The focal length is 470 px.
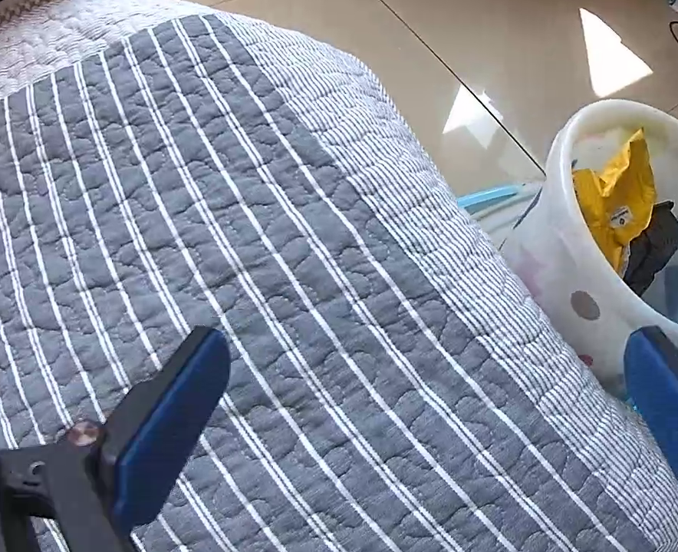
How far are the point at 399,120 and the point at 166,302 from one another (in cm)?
20.6

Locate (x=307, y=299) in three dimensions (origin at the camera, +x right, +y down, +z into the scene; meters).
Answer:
(-0.017, 0.012, 0.250)

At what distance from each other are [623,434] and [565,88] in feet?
2.24

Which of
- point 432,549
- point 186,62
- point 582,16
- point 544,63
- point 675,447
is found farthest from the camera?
point 582,16

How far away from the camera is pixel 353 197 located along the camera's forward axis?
27.2 cm

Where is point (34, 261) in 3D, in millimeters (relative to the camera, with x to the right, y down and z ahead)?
(-188, 0, 246)

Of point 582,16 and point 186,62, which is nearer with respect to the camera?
point 186,62

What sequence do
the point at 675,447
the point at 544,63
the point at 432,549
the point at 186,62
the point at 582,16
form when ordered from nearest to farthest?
the point at 675,447, the point at 432,549, the point at 186,62, the point at 544,63, the point at 582,16

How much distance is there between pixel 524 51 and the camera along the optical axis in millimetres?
737

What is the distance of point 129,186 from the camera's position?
0.27 metres

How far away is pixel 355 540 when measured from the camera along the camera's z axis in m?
0.20

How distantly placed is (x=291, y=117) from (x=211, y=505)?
0.761 ft

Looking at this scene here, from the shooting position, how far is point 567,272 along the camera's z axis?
9.88 inches

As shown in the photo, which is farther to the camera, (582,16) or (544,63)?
(582,16)

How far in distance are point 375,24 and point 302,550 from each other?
2.553ft

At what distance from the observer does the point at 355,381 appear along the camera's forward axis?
9.26 inches

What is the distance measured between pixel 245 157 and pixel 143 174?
6.6cm

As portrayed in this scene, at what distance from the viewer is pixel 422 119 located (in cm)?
65.3

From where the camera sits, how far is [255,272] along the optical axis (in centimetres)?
25.3

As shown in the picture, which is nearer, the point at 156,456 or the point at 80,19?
the point at 156,456

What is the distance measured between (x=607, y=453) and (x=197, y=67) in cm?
35.9

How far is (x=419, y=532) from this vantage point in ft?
0.67

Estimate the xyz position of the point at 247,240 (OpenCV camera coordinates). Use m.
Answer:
(-0.051, -0.019, 0.259)
